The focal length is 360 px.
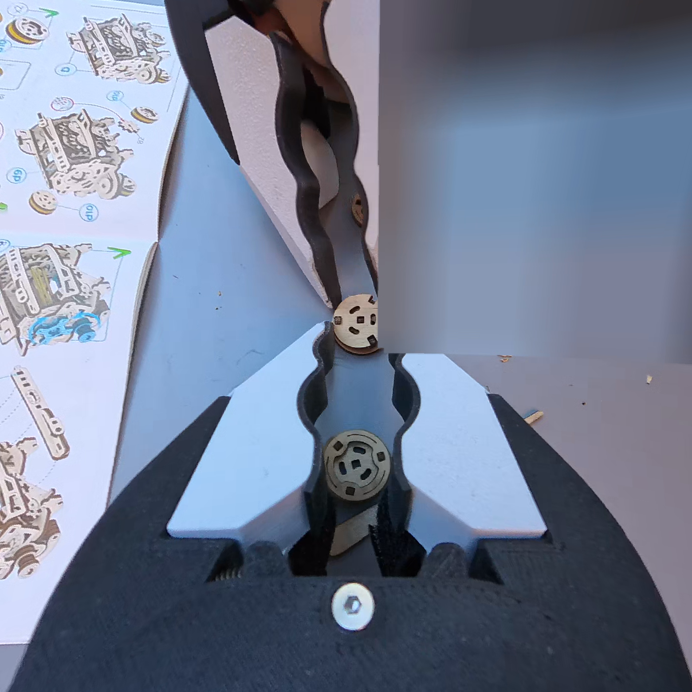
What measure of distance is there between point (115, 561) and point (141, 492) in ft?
0.044

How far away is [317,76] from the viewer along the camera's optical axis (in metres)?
0.162

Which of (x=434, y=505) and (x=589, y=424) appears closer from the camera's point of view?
(x=434, y=505)

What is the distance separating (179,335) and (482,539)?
140mm

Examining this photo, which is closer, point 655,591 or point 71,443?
point 655,591

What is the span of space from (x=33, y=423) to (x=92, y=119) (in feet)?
0.483

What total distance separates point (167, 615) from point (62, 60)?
267 millimetres

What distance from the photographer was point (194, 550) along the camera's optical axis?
2.40 inches

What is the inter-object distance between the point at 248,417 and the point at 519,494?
0.206ft

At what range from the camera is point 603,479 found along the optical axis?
0.472 feet

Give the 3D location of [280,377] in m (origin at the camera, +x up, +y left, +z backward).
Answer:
(-0.009, 0.018, -0.102)

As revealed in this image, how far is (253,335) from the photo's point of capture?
0.518 ft

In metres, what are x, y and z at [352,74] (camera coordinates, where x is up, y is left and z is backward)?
(0.085, -0.002, -0.115)

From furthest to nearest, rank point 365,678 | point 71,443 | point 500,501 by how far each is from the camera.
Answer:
point 71,443 → point 500,501 → point 365,678

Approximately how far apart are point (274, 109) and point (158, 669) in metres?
0.147

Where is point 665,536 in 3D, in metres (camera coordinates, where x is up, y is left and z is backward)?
(-0.078, -0.131, -0.137)

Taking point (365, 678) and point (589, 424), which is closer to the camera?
point (365, 678)

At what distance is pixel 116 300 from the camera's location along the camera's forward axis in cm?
15.4

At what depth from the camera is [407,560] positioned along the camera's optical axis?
0.131 metres

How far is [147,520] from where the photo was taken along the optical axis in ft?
0.217

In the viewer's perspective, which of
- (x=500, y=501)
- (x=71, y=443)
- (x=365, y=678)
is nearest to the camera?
(x=365, y=678)

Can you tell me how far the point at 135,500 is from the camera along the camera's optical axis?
7.0 cm

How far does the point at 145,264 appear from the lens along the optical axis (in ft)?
0.528
